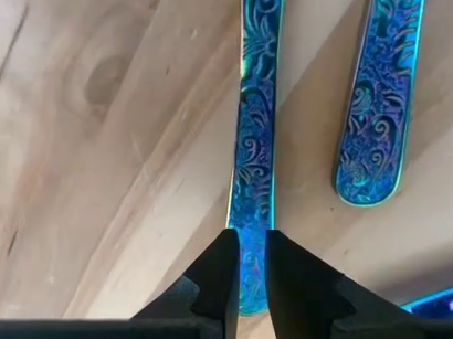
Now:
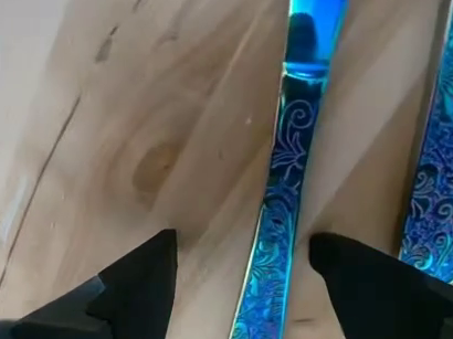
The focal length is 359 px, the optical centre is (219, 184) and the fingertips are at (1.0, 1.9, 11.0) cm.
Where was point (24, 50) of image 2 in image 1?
out of view
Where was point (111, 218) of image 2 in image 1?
[66, 129]
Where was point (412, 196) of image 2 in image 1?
[350, 112]
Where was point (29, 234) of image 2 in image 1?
out of view
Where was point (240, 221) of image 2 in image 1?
[190, 134]
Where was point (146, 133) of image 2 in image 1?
[96, 43]
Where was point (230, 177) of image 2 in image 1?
[177, 92]
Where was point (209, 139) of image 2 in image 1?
[156, 52]
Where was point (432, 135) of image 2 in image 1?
[369, 50]
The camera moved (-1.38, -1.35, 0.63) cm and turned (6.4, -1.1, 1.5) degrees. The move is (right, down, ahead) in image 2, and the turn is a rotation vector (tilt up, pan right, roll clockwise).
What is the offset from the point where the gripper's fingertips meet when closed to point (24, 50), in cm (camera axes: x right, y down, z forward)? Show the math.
Same point in image 1: out of view, so can't triangulate
Estimated depth ≈ 9.6 cm
Right of the camera = (x - centre x) × depth / focal length = (24 - 219) × 9.6 / 359 = -5.2 cm
Down from the camera = (y - centre y) × depth / focal length = (50 - 184) × 9.6 / 359 = -3.6 cm
From the fingertips = (right, down, depth) - fingertips = (-5.2, -3.6, 9.6) - (1.0, 1.9, 11.0) = (-6.2, -5.5, -1.4) cm
Would the fingertips close on that exact spot? no
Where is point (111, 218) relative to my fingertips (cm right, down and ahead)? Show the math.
Same point in image 1: (66, 129)
Lens distortion: small
With the camera's turn undone = (66, 129) rotated by (-6.4, 1.1, -1.5) degrees = (75, 174)
Disparity in y = 174 - 218 = -44 px
Pixels from centre = 174 - 184 = -10 px
Depth = (focal length × move down - pixels from centre × move ahead) / disparity = (359 × (-1.35) - (-10) × 0.63) / (-44) = (-484.65 - (-6.3)) / (-44) = -478.35 / (-44) = 10.9 cm
Right of the camera = (x - centre x) × depth / focal length = (111 - 219) × 10.9 / 359 = -3.3 cm
Down from the camera = (y - centre y) × depth / focal length = (218 - 184) × 10.9 / 359 = 1.0 cm
From the fingertips = (right, down, depth) - fingertips = (-3.3, 1.0, 10.9) - (1.0, 1.9, 11.0) = (-4.3, -0.9, -0.1) cm
Would the fingertips close on that exact spot? maybe
